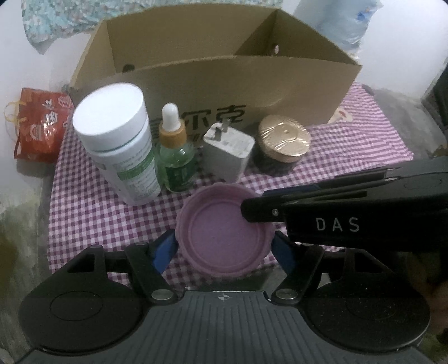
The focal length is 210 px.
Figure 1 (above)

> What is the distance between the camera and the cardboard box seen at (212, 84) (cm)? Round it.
16
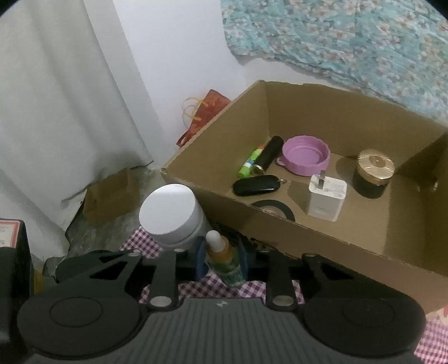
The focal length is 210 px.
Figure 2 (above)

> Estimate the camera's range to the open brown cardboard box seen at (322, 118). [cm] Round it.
27
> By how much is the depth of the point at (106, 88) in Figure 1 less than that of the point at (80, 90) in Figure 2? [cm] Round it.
59
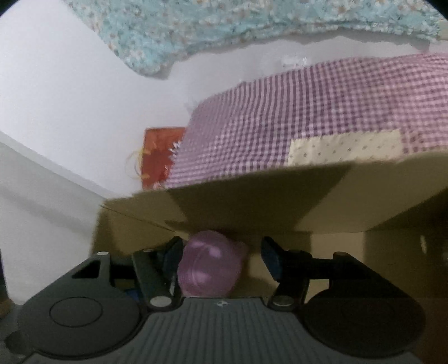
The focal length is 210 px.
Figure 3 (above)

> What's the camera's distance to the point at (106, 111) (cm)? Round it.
66
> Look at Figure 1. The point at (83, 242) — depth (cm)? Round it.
19
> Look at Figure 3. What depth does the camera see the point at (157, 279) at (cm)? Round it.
7
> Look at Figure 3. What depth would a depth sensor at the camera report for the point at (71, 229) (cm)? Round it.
81
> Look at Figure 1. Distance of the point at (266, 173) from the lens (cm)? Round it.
24
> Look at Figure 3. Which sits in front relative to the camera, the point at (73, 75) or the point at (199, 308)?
point at (199, 308)
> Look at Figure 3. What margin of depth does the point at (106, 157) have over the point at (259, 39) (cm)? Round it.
9
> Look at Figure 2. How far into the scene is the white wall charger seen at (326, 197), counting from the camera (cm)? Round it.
21
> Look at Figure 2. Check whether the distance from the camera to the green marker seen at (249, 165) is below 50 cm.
Yep
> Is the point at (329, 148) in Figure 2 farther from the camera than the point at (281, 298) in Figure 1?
Yep
